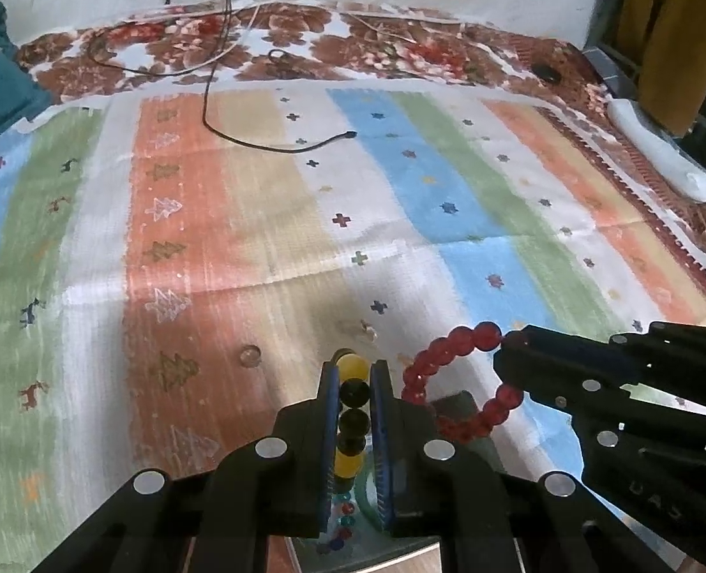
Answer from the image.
1. Say the depth of the surface at <270, 239>. (Unit: mm)
390 mm
2. Could you work out the distance between the surface at <294, 418> and the surface at <270, 239> (mm)?
318 mm
3. Please tell me the depth of the surface at <260, 509> as seen from the camera. (Unit: mm)
62 mm
4. I need to know which of the surface at <320, 115> and the surface at <125, 343> is farther from the camera.
the surface at <320, 115>
5. Taking depth into account, what's the distance between the surface at <260, 509> and the surface at <217, 557> (mm)?
15 mm
6. Give the depth of the surface at <294, 418> relative to the camera. (Unit: mm)
91 mm
7. From this vantage point, how far off is the surface at <217, 557> (mm)?
47 mm
8. How far does the surface at <270, 467> sit from the surface at <125, 343> (mm)?
277 mm
